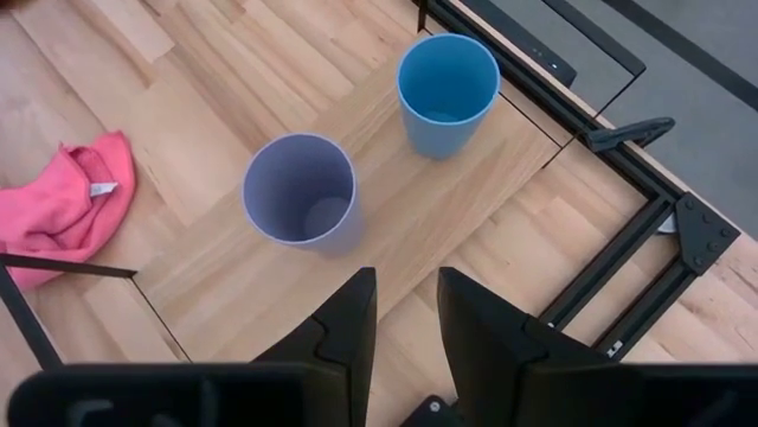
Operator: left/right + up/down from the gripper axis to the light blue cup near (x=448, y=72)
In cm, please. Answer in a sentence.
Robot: In the end effector's frame, pointing the fingers straight at the light blue cup near (x=448, y=72) calls for a shift of 5.2 centimeters right and 5.6 centimeters up.
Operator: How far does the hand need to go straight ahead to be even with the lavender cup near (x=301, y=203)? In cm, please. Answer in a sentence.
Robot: In the gripper's forward direction, the gap from the tips to the lavender cup near (x=301, y=203) measures 24.3 centimeters.
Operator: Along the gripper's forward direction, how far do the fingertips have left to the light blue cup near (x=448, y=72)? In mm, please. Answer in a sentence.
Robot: Measured along the approach axis, the fingertips are short of the light blue cup near (x=448, y=72) by 264 millimeters.
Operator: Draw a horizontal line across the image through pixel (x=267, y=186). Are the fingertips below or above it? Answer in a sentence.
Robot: In the image, the fingertips are below pixel (x=267, y=186).
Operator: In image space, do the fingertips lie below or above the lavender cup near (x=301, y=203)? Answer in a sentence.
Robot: In the picture, the fingertips are below the lavender cup near (x=301, y=203).
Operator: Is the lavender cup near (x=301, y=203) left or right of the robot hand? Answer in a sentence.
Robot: Measured against the claw, the lavender cup near (x=301, y=203) lies left.
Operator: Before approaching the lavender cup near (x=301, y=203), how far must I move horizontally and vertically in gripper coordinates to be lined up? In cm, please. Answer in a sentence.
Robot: Aligning the claw with the lavender cup near (x=301, y=203) in the tool frame takes 8.2 centimeters left and 5.8 centimeters down.
